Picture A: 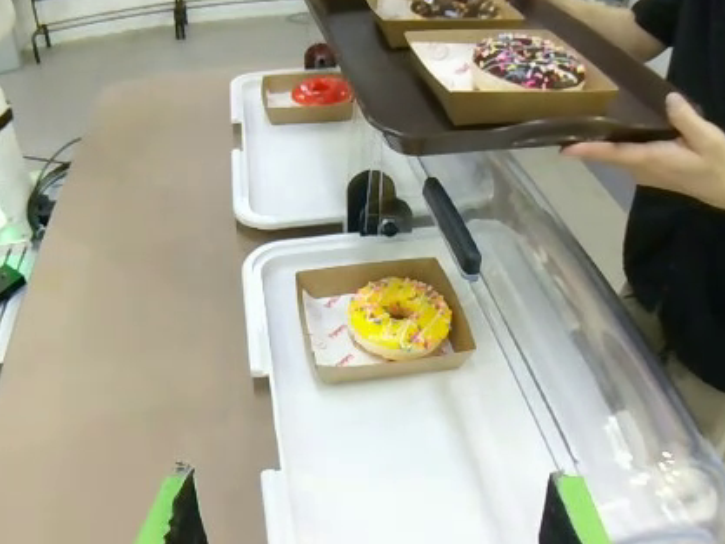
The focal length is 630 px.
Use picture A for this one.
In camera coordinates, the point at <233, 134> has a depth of 90.5 cm.
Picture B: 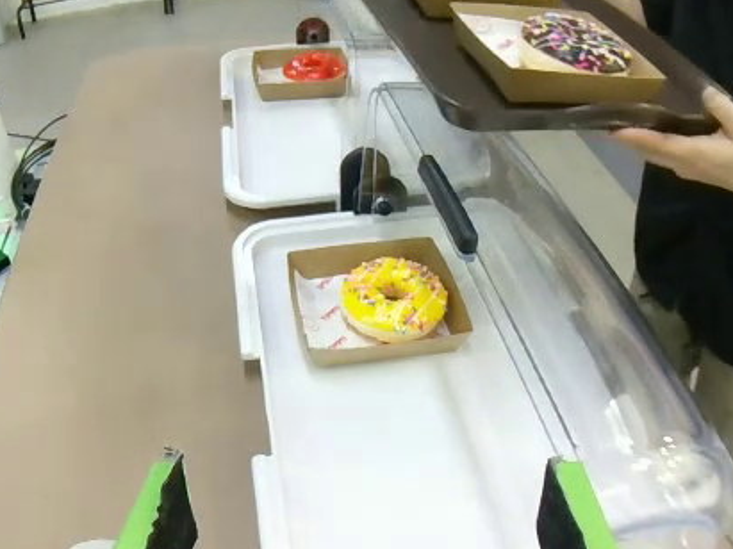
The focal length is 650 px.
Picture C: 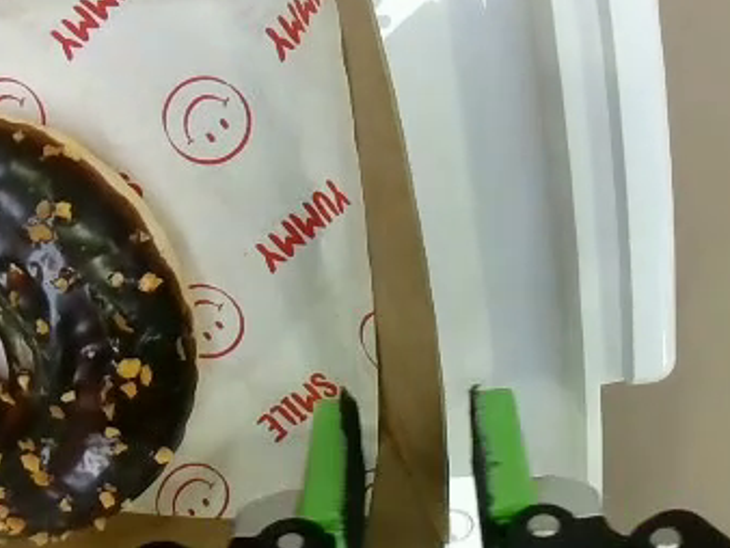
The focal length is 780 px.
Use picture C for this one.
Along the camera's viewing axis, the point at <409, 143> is 15.3 cm out.
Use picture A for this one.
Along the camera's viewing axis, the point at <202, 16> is 409.3 cm out.
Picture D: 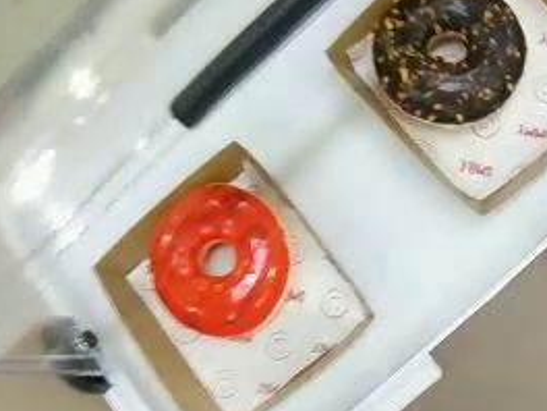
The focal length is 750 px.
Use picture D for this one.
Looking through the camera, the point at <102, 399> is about 50.1 cm away.
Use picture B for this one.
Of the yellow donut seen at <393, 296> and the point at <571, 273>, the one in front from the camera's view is the point at <571, 273>.
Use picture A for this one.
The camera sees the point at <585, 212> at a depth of 230.5 cm.
